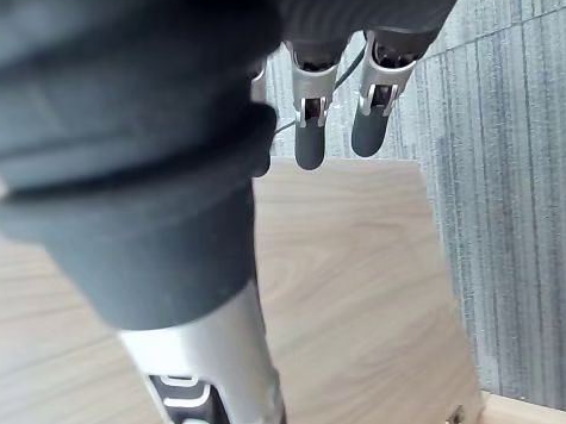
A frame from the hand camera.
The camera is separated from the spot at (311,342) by 0.37 meters.
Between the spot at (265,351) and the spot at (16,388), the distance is 0.21 meters.
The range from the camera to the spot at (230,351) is 0.06 meters.
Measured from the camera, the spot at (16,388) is 0.19 meters away.
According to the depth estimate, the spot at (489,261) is 0.61 meters from the camera.
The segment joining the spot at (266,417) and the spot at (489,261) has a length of 0.63 meters.
